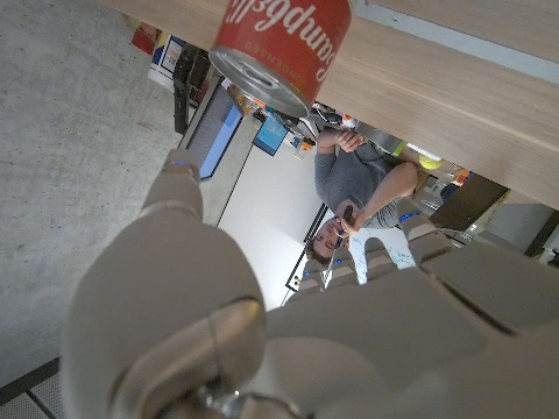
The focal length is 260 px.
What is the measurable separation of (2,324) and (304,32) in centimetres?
154.0

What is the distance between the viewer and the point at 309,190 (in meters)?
2.142

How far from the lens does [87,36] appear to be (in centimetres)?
85.2

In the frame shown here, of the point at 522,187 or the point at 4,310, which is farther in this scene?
the point at 4,310

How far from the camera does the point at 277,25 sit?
0.411ft

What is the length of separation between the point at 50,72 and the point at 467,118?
110.6 centimetres

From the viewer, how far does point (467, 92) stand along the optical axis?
25.6 centimetres

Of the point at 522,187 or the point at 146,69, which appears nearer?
the point at 522,187

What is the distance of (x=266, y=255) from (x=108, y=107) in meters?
1.578

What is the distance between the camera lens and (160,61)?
88.0cm

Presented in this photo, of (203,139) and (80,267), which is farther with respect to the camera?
(80,267)

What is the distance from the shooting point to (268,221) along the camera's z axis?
2.272 metres

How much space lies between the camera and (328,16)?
133mm

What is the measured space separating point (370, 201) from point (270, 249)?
130.3 cm

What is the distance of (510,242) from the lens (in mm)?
1809

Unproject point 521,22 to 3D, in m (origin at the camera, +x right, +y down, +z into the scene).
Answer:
(0.143, -0.102, 0.169)

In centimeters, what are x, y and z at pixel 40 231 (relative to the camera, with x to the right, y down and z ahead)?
(-96.6, 8.0, 97.6)
